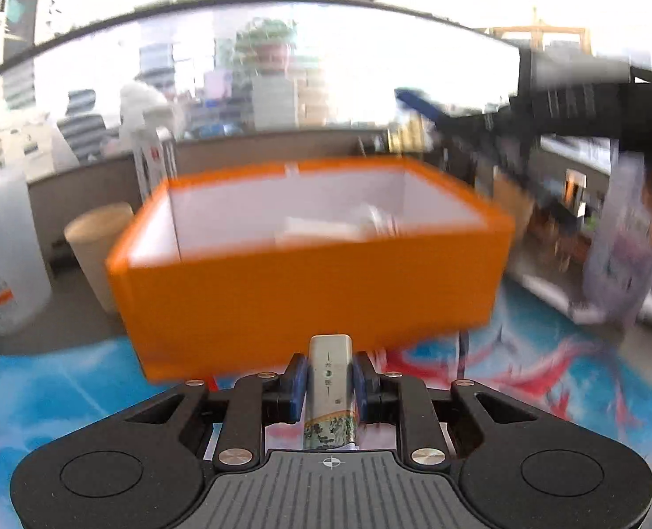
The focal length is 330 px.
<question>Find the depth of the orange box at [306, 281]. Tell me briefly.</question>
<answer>Roughly 19.2 cm.</answer>
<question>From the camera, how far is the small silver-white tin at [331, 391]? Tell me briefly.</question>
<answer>Depth: 11.5 cm.</answer>
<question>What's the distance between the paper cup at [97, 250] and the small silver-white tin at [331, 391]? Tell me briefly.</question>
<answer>~25.7 cm</answer>
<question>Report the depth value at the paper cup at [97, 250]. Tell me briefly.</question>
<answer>24.8 cm.</answer>
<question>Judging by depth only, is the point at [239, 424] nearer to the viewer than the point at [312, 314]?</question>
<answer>Yep</answer>
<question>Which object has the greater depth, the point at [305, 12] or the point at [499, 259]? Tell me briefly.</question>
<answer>The point at [305, 12] is further away.</answer>
